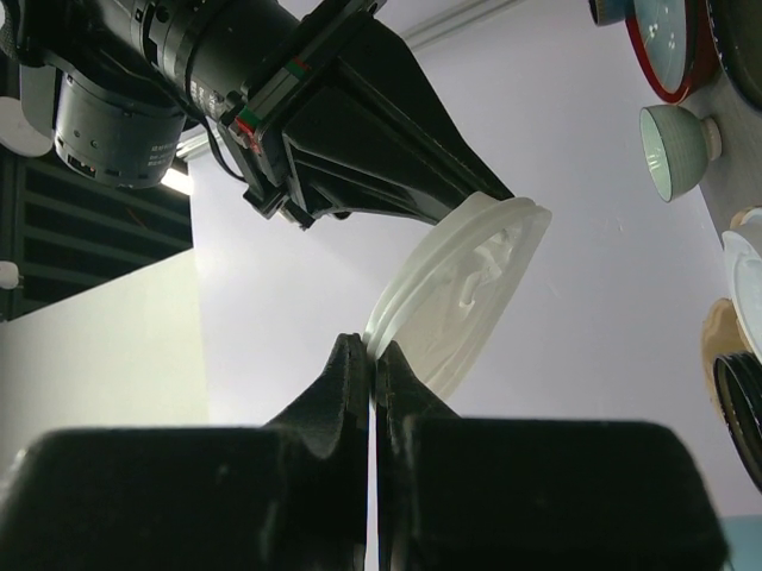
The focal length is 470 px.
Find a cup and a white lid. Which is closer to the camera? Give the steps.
Cup: pixel (681, 143), depth ~ 49.3 cm
White lid: pixel (443, 306), depth ~ 16.1 cm
Comparison: 16.1 < 49.3
Answer: white lid
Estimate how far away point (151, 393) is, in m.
1.044
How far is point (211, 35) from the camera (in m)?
0.176
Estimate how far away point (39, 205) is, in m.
1.795
